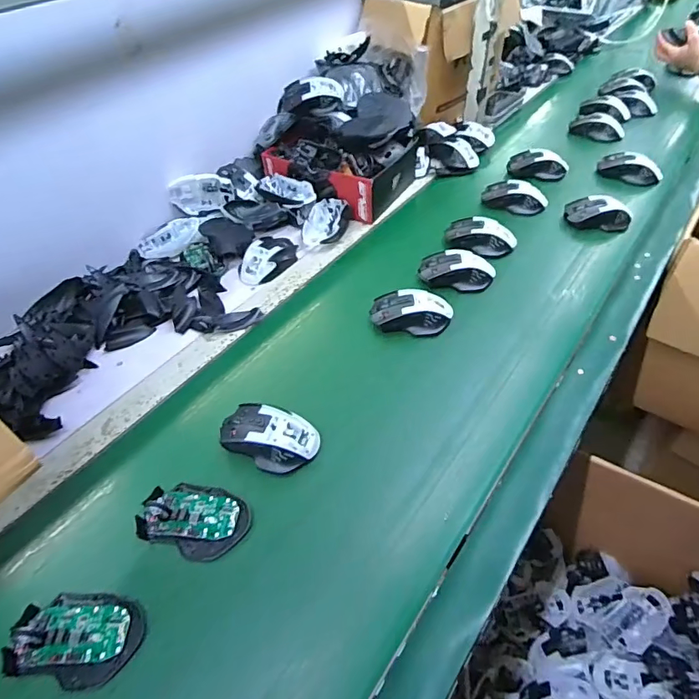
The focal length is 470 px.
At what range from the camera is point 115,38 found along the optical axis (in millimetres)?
860

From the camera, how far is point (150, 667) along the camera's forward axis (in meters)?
0.425

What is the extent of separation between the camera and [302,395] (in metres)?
0.647

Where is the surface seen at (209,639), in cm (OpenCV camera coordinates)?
(-13.3, 27.5, 45.2)

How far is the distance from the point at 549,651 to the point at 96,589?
668 millimetres

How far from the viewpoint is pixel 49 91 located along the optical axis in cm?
79.2

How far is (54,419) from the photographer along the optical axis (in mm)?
587

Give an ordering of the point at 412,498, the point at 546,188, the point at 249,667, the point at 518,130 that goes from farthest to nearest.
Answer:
the point at 518,130 → the point at 546,188 → the point at 412,498 → the point at 249,667

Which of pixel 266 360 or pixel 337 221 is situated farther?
pixel 337 221

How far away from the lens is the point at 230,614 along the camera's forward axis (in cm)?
46.7

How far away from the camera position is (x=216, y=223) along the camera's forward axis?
0.817 m

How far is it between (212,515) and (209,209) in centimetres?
57.2

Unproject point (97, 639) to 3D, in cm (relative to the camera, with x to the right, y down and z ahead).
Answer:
(-22.8, 26.2, 43.1)

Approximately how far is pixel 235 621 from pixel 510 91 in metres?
1.303

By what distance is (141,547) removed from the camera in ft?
1.590

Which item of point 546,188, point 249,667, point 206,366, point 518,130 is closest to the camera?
point 249,667

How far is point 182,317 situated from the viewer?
70.5cm

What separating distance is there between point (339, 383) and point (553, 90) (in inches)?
43.71

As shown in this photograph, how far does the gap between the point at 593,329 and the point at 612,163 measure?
45.2cm

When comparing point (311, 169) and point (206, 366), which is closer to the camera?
point (206, 366)

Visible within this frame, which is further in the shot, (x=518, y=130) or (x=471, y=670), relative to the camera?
(x=518, y=130)

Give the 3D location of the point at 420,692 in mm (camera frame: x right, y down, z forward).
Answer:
(60, 287, 396)

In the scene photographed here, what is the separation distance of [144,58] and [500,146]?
0.750 meters
